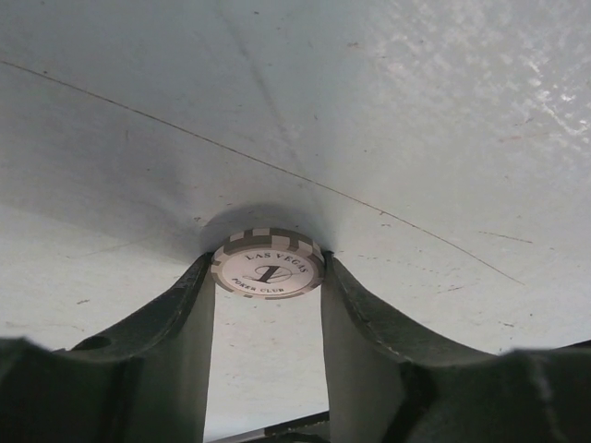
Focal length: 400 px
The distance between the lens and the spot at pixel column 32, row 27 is 0.075 m.
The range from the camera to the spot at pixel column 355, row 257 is 0.150 m.
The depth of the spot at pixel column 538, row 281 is 0.168 m.
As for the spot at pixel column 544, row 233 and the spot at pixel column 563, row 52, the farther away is the spot at pixel column 544, row 233.
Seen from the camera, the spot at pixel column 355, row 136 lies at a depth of 0.101 m.
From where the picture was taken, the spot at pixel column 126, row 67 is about 0.084 m away.
